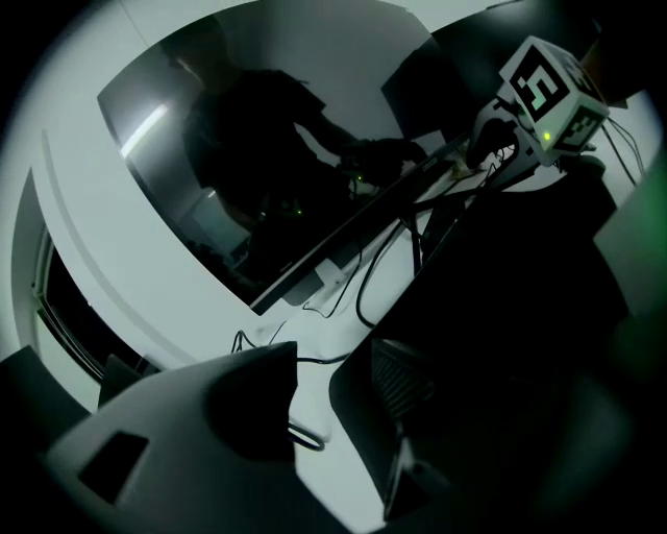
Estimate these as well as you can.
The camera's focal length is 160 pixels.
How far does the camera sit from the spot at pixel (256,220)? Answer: 13.3 cm or so.
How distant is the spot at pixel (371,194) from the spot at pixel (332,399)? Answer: roughly 24.4 cm
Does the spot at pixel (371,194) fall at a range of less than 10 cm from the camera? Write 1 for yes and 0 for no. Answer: 0
